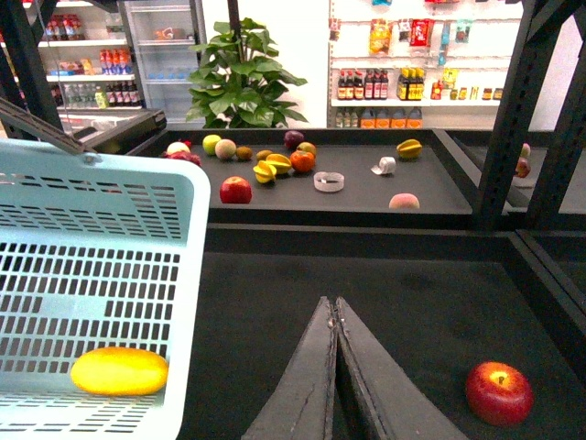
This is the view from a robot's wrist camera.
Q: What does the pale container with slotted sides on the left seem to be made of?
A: It seems to be made of plastic.
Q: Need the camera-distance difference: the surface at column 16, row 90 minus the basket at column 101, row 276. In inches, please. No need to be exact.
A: 10
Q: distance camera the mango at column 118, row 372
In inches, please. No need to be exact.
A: 17
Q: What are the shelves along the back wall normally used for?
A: Holding and displaying goods
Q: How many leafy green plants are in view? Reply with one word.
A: One
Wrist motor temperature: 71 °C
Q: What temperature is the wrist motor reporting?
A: 71 °C
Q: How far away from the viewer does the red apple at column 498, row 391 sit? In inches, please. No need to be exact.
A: 19
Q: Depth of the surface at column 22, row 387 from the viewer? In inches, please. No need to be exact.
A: 18
